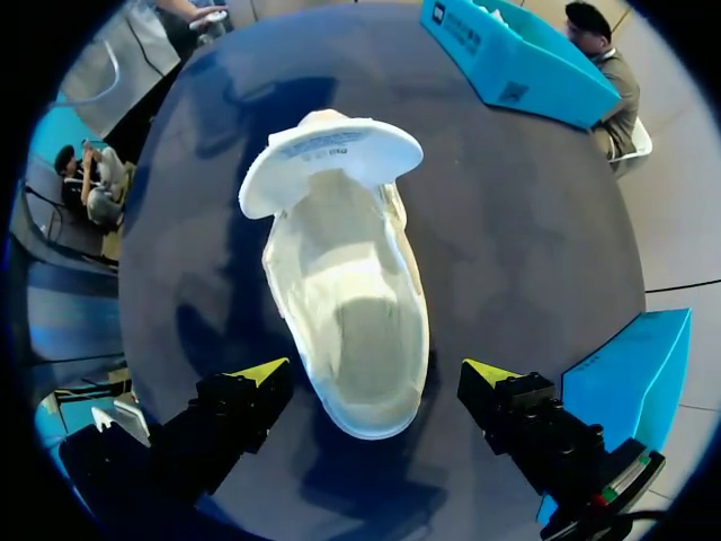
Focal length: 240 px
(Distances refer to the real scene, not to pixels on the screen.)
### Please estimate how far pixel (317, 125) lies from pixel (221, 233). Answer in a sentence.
My estimate is 9.2 inches.

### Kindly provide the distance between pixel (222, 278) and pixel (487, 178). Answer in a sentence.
It's about 13.1 inches.

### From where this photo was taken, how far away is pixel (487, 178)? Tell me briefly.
Around 9.9 inches.

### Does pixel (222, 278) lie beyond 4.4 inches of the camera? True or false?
True.

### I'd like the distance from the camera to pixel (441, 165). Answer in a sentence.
It's 9.9 inches away.

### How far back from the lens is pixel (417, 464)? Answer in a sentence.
The depth is 8.2 inches.

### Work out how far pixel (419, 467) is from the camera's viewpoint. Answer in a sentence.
It's 8.2 inches away.

